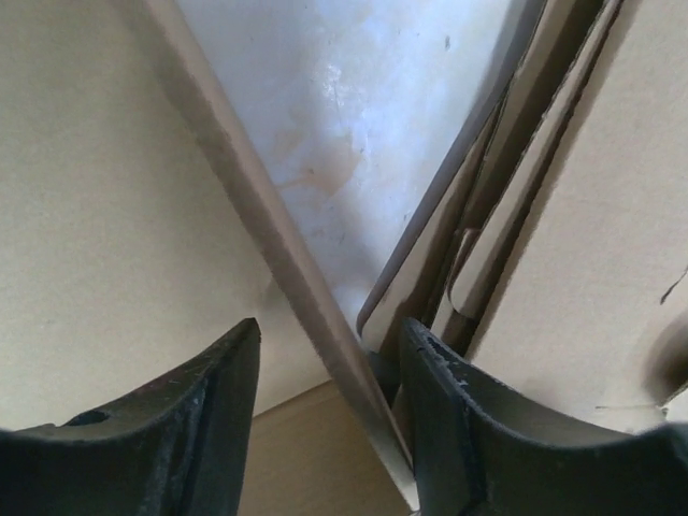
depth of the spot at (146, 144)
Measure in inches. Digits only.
4.8
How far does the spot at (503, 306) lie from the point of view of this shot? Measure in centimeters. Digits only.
14.1
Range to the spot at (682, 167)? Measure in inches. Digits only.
5.0
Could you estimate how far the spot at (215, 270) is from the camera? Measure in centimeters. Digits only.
14.6
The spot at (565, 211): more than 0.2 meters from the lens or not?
no
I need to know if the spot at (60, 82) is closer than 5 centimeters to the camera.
no
